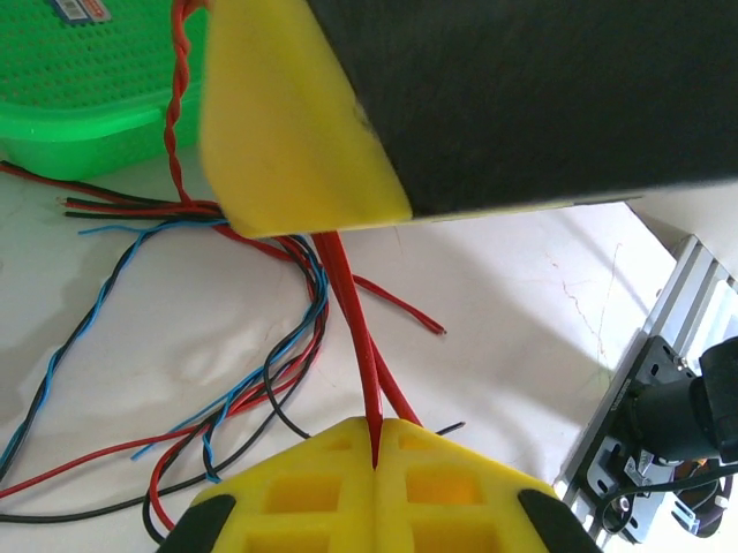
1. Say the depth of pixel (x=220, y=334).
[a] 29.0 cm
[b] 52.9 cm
a
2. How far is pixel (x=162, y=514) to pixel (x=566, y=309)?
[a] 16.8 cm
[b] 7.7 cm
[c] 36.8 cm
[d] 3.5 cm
c
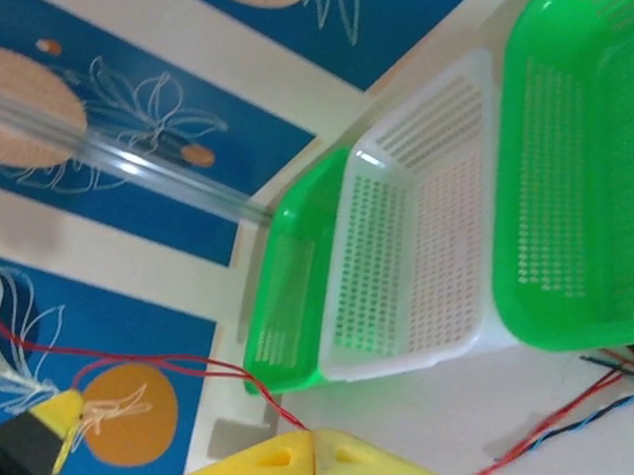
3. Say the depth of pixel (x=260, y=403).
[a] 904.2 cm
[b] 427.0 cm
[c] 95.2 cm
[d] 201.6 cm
c
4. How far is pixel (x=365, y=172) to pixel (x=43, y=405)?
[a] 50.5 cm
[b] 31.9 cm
a
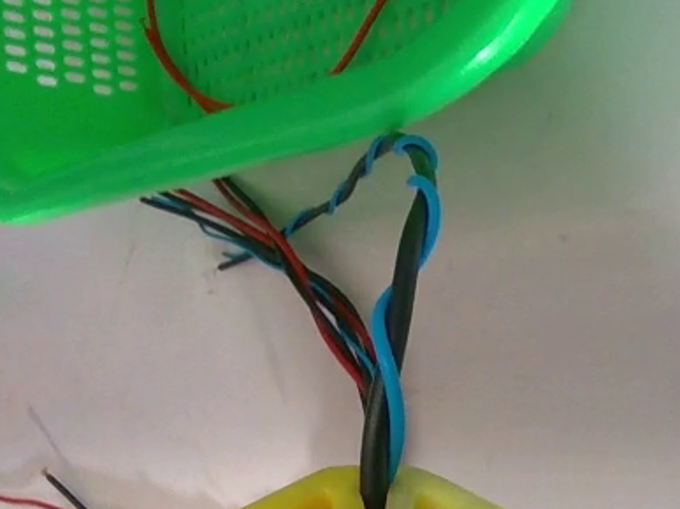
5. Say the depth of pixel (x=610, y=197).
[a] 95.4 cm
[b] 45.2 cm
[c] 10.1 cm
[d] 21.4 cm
d
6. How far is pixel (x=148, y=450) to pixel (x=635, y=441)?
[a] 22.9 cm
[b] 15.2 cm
a
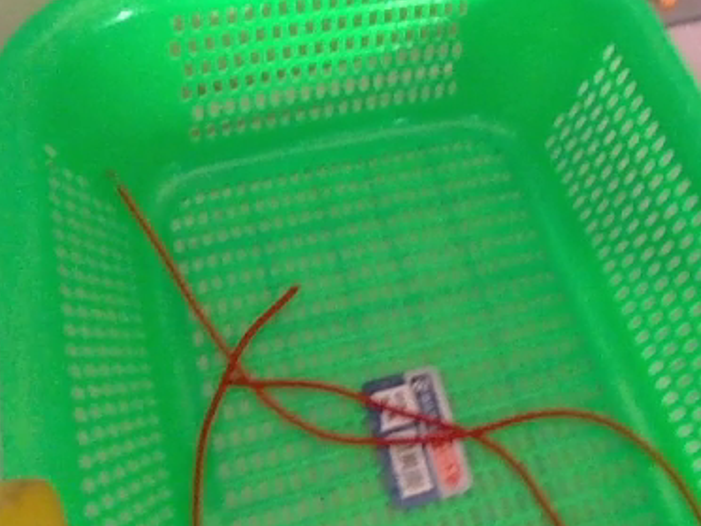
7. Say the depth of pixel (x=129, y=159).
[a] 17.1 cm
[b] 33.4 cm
b
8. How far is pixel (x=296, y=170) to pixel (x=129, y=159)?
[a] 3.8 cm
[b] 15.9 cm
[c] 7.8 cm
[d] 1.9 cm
c
